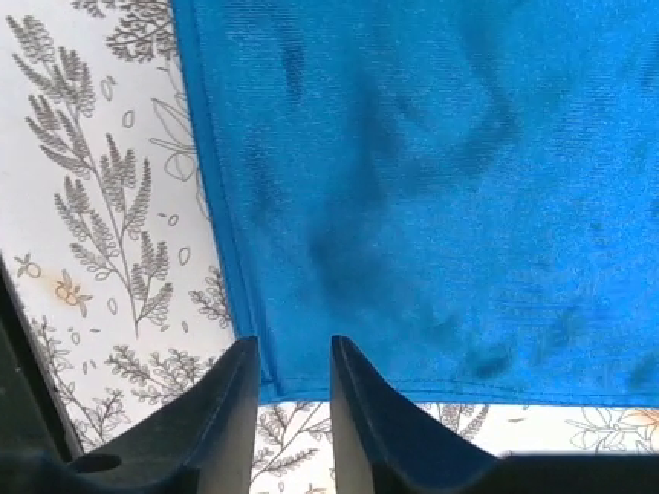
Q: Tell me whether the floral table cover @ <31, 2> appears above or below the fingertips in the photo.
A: Above.
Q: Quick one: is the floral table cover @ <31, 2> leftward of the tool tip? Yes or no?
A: Yes.
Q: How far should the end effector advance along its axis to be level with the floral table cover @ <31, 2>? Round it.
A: 3 inches.
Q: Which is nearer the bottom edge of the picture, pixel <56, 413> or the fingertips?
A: Pixel <56, 413>.
